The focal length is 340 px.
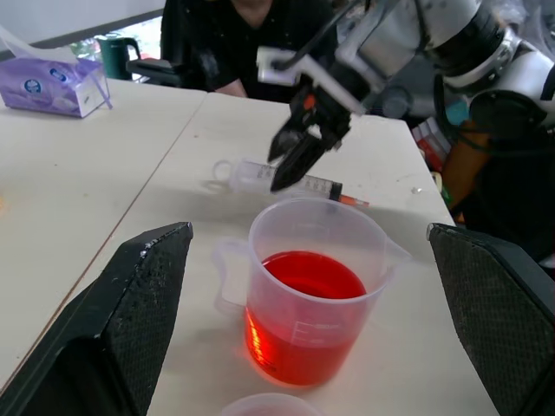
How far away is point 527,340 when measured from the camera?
6.2 cm

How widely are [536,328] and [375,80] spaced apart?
0.927 ft

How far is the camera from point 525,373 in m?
0.06

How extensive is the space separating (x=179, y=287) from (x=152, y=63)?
3.719ft

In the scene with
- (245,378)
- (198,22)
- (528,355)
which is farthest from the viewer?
(198,22)

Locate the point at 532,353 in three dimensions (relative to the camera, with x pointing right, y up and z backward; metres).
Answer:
(0.046, -0.026, -0.061)

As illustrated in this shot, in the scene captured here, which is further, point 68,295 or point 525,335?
point 68,295

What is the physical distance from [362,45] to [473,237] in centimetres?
25.6

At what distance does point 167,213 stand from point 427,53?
0.30 meters

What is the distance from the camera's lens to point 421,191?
483 millimetres

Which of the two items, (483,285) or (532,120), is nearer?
(483,285)

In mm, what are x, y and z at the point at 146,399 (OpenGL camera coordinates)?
(-27, -39, -70)

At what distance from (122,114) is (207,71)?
42.2 cm

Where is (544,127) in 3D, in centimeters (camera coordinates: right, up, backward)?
(24.9, 7.8, -31.5)

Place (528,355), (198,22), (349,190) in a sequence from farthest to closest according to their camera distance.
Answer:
(198,22)
(349,190)
(528,355)

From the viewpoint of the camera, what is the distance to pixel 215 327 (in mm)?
278

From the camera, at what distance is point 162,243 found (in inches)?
3.16

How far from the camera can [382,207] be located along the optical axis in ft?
1.46

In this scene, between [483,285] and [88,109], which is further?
[88,109]

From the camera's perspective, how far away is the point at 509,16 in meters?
1.17

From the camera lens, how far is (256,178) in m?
0.43

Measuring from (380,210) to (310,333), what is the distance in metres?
0.27

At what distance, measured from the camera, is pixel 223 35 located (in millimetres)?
877
